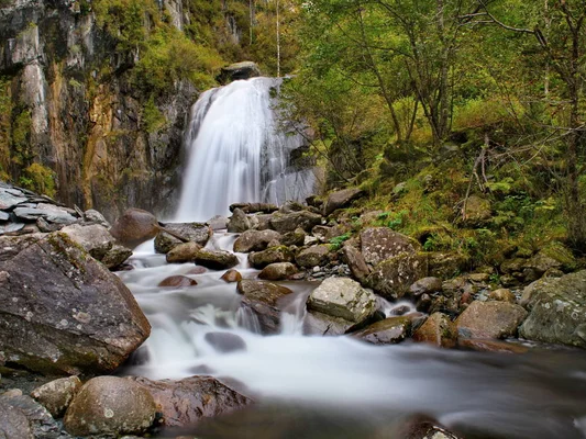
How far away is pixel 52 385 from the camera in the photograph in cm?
326

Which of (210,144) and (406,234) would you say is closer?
(406,234)

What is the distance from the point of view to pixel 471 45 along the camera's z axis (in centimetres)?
707

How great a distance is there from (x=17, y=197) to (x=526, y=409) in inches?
496

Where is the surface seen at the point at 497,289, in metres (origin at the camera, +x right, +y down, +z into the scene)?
(2.81, 0.96, 5.45)

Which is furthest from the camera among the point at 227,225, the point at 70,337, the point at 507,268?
the point at 227,225

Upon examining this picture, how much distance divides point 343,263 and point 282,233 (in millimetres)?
2579

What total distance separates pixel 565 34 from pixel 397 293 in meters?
3.68

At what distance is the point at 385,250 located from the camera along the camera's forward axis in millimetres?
6422

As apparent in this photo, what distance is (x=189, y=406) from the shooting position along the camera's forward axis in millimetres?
3417

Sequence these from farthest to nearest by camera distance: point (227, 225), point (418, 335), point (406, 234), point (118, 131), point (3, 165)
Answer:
point (118, 131) > point (3, 165) > point (227, 225) > point (406, 234) > point (418, 335)

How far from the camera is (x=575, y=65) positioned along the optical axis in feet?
13.6

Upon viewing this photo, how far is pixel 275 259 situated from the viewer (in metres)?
7.67

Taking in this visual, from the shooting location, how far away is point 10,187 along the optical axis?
12450mm

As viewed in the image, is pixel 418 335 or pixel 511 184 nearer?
pixel 418 335

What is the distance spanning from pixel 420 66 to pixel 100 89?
578 inches

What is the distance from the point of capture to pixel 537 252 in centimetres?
576

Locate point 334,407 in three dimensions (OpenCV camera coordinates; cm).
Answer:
(39, 178, 378)

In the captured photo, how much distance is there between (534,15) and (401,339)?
12.1 ft

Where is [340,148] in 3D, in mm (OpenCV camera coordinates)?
(1460, -2182, 12360)

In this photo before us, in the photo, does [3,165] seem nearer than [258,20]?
Yes

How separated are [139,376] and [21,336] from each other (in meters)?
1.09

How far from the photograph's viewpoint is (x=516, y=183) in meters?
6.98
